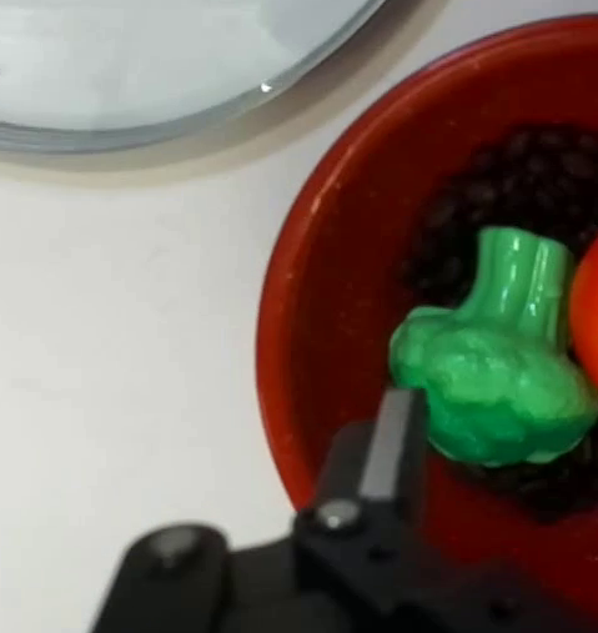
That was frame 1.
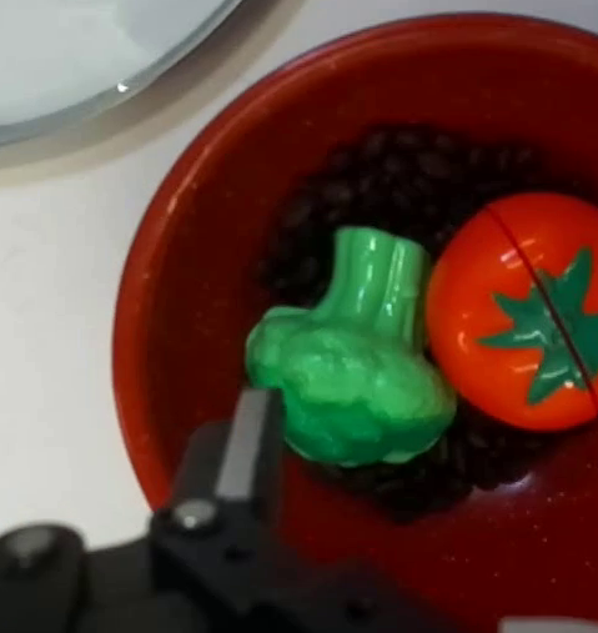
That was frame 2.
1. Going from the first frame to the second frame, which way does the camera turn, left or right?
right
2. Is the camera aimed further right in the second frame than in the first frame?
yes
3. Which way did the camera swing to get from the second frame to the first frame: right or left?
left
